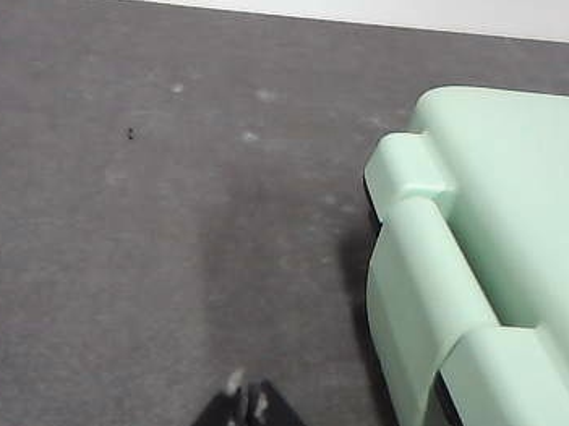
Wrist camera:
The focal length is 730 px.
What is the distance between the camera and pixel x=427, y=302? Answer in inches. 9.5 in
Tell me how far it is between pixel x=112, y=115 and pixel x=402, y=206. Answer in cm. 25.4 cm
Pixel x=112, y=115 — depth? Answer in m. 0.473 m
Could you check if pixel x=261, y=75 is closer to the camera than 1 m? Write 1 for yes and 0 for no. 1
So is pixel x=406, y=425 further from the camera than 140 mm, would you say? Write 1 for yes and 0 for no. 1
